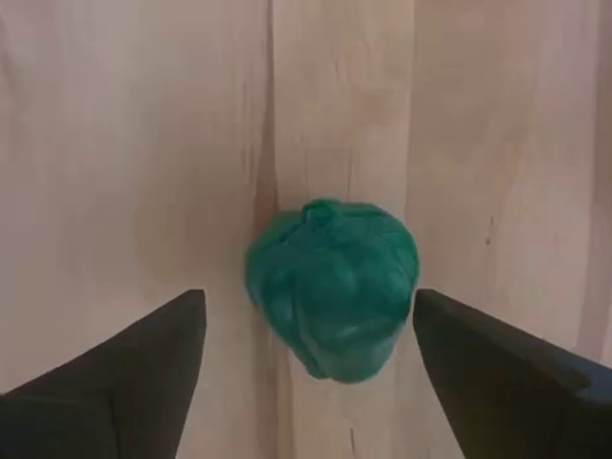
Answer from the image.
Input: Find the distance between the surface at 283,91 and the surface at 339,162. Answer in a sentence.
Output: The direct distance between the surface at 283,91 and the surface at 339,162 works out to 3.1 centimeters.
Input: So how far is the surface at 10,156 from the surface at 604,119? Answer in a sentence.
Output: The surface at 10,156 and the surface at 604,119 sit about 21.4 centimeters from each other.
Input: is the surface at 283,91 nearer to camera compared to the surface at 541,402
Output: no
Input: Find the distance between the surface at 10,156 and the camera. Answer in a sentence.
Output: The estimated depth of the surface at 10,156 from the camera is 12.3 centimeters.
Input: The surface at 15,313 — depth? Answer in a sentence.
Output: The surface at 15,313 appears at a camera distance of 13.5 centimeters.
